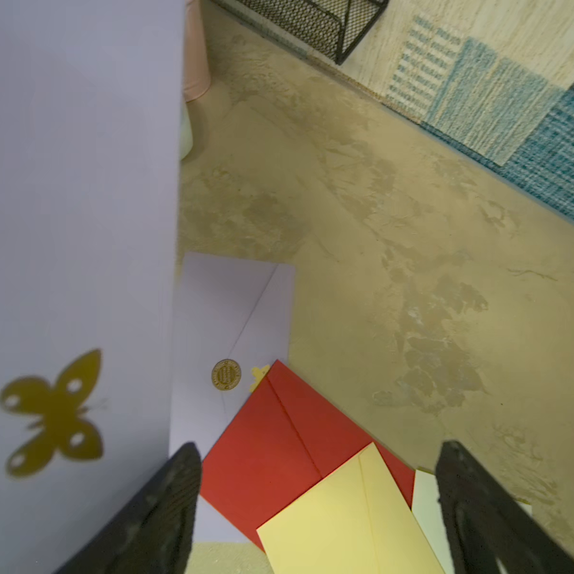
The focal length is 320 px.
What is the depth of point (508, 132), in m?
0.44
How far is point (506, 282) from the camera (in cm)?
38.2
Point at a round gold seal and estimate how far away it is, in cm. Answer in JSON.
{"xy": [226, 373], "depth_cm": 28.4}
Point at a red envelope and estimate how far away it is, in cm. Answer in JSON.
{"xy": [289, 437], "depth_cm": 27.3}
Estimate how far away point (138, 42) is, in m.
0.06
